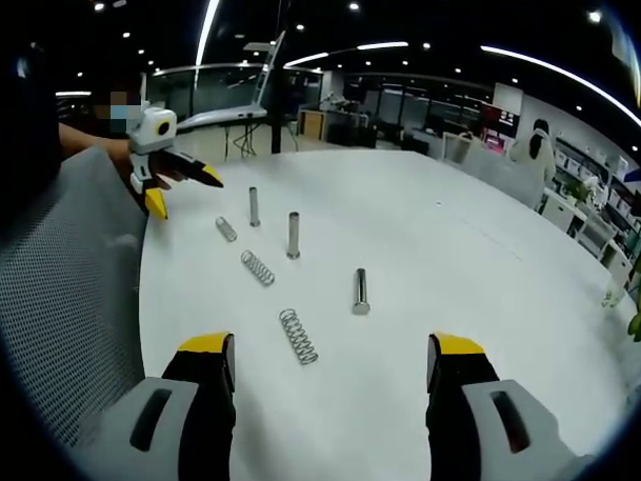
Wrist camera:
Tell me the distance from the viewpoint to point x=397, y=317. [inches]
8.3 in
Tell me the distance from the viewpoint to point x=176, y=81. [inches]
127.1 in
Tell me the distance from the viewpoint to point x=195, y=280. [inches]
9.0 in
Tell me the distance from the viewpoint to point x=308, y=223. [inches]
14.0 in
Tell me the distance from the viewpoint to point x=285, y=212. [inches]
15.0 in
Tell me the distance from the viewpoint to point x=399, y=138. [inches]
160.2 in
